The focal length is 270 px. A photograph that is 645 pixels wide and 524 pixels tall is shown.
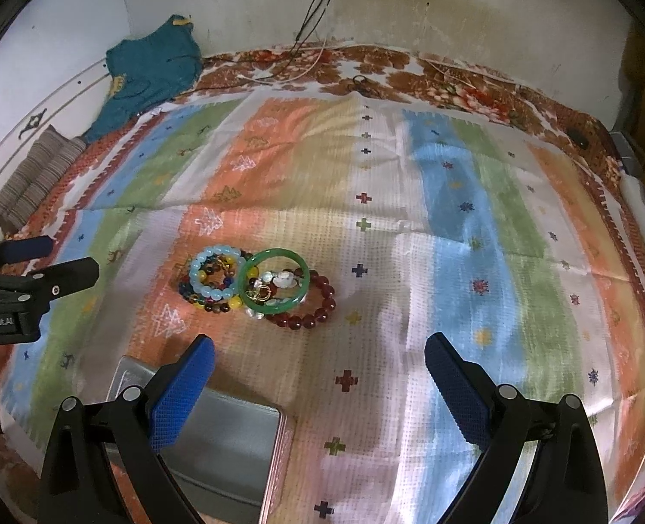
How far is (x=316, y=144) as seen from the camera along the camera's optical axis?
411 millimetres

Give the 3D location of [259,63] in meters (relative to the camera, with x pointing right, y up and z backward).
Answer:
(-0.206, 0.648, -0.670)

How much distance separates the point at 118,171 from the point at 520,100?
111.5 centimetres

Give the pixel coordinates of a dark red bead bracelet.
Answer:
[310,305]

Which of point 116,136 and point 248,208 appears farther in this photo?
point 116,136

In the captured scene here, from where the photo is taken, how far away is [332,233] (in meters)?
0.299

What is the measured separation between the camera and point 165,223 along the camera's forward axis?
1.022 ft

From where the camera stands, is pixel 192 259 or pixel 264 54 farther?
pixel 264 54

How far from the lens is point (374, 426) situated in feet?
0.588

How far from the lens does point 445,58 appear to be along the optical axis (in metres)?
0.620

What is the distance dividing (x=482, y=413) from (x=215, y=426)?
15.4cm

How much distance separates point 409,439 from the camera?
0.572 feet

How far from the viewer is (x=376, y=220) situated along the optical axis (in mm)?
298

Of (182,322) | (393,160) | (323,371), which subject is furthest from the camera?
(393,160)

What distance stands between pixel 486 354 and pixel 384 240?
167 mm

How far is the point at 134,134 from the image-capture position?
0.506m

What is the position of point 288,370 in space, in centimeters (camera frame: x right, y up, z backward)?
(-3.1, -9.7, -22.2)

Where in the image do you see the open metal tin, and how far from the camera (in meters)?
(222, 453), 0.128 meters

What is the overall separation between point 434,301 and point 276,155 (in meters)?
0.318

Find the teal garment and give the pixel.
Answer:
(153, 67)
